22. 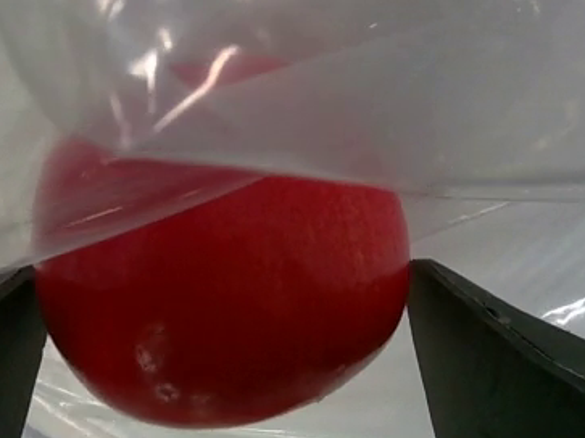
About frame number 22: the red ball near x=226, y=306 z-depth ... 115 mm
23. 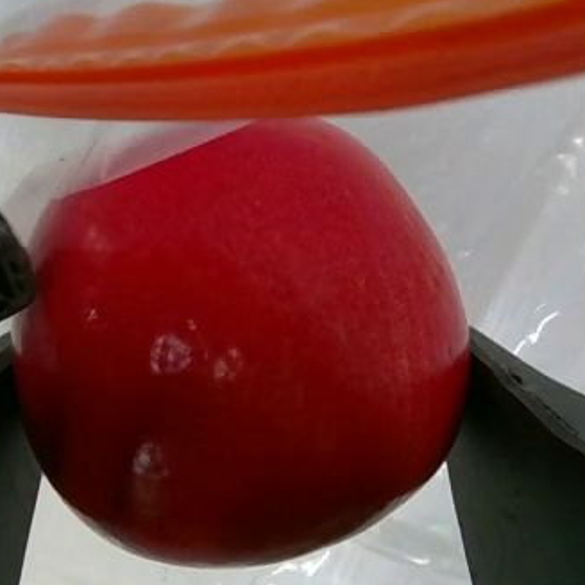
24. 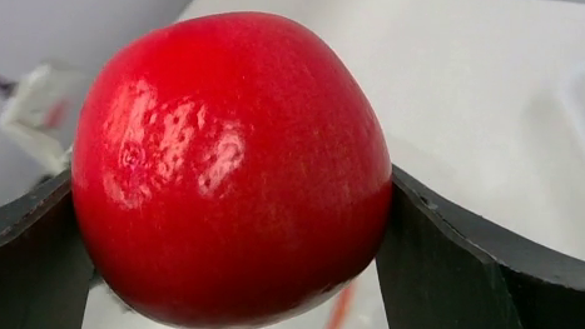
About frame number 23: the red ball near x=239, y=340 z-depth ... 96 mm
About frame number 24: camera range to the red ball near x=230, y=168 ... 93 mm
